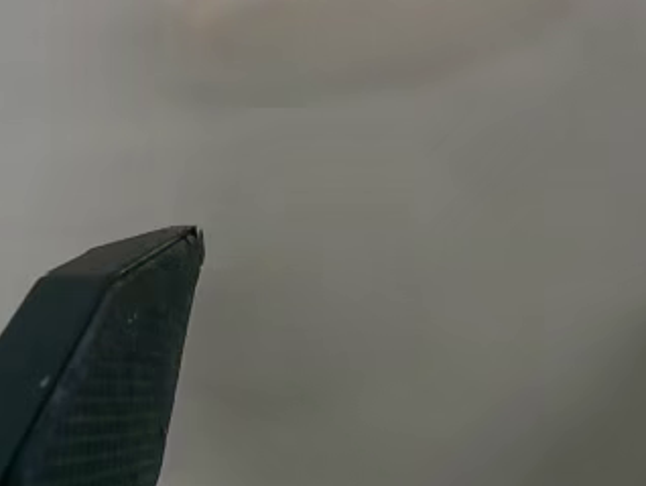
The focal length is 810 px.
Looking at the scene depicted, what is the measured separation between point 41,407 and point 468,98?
0.07 m

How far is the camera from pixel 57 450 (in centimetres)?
6.5

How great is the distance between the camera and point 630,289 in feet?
0.33

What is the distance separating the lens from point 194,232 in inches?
3.93

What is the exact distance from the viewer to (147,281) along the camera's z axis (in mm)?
85

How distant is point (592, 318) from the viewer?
0.327 feet

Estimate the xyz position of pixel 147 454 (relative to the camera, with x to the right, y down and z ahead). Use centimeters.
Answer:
(-1.7, 2.1, 8.3)

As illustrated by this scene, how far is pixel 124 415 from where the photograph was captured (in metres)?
0.08

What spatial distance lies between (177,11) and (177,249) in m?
0.05

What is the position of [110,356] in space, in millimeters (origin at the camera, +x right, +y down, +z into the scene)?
(-19, 10, 75)

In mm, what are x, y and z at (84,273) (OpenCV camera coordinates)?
(-23, 3, 80)

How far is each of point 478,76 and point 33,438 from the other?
76mm

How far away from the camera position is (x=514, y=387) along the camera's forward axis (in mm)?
99

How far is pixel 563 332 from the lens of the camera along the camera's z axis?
0.328 feet

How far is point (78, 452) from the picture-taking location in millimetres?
68
